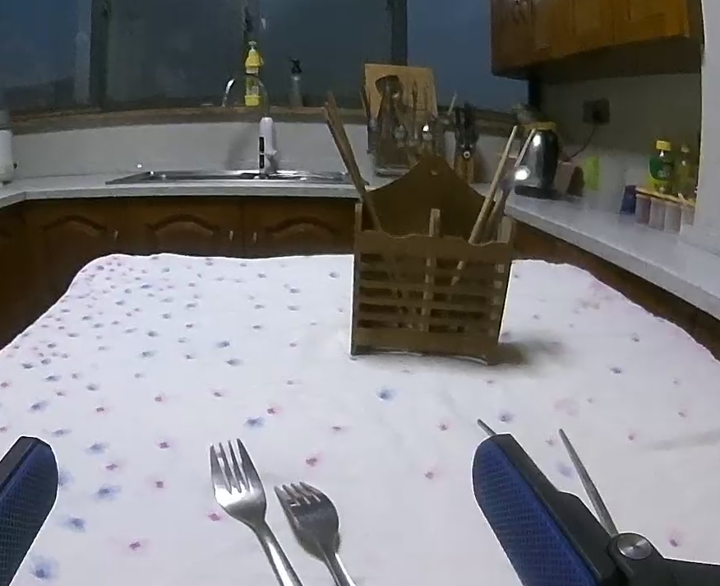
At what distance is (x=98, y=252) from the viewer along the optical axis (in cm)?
138.7

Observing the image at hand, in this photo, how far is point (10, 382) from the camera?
34.8 centimetres

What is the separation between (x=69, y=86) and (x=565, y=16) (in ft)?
6.617

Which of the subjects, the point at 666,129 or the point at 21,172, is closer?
the point at 666,129

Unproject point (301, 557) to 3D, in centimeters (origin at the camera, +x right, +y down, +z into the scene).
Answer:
(-2.5, 13.4, 23.1)

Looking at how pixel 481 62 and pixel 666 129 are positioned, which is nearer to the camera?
pixel 666 129

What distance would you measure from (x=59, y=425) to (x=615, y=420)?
17.20 inches

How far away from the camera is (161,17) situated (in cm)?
184.2

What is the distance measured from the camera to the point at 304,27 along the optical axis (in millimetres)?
1952

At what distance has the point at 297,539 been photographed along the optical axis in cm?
24.2

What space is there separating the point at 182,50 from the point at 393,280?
1922 mm

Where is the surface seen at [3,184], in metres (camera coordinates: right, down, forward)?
(-1.268, -0.403, 1.468)

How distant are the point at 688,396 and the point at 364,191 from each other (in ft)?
1.268

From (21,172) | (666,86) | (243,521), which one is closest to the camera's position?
(243,521)

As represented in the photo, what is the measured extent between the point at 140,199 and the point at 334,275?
3.053 feet

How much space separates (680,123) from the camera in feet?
4.140

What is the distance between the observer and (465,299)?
1.541 feet

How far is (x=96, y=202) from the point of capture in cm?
134.5

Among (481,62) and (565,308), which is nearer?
(565,308)

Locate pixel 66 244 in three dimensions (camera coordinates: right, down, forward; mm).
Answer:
(-891, -151, 1362)

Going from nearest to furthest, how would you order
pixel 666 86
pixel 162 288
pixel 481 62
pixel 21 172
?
pixel 162 288 < pixel 666 86 < pixel 21 172 < pixel 481 62

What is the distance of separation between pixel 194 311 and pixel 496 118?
1.892m

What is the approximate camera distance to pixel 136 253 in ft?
4.615
